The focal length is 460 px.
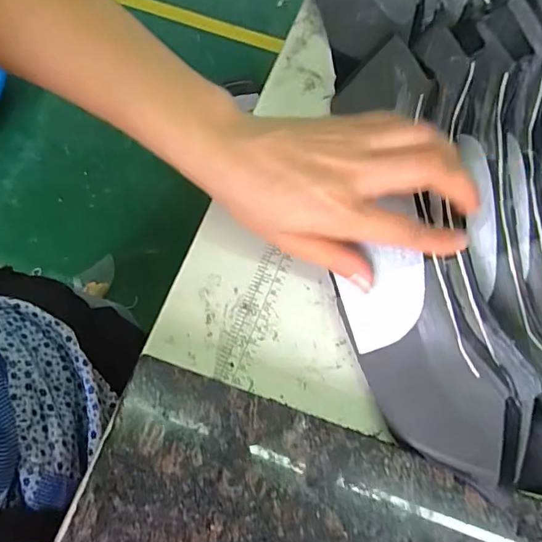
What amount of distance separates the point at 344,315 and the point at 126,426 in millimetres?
162

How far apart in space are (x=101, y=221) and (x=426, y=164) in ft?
3.485

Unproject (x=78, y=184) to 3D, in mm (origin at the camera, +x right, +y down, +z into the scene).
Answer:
(-516, -227, 1207)

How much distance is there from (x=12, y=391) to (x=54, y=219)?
3.033ft

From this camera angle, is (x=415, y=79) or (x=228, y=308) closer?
(x=228, y=308)

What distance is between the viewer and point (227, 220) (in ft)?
1.175

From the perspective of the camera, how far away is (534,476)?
27.6 centimetres

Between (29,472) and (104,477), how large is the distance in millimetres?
116

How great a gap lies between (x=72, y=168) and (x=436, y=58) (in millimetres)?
1078

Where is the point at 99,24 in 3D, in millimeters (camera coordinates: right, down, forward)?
(-98, -139, 265)

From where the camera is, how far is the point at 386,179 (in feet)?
0.870

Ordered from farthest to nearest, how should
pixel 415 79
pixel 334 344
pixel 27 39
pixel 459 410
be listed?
pixel 415 79 > pixel 334 344 > pixel 459 410 > pixel 27 39

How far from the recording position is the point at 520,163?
0.331 m

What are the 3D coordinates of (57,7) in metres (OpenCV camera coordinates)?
(-0.119, -0.145, 0.257)

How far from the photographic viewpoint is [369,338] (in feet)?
1.031

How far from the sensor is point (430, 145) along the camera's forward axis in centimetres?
26.6

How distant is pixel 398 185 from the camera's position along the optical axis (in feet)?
0.875

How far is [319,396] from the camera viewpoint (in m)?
0.318

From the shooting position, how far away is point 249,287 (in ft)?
1.112

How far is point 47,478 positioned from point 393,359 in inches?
11.05

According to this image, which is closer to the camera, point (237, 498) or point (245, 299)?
point (237, 498)

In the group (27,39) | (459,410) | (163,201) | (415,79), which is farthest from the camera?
(163,201)

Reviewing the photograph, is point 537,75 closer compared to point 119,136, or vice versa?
point 537,75
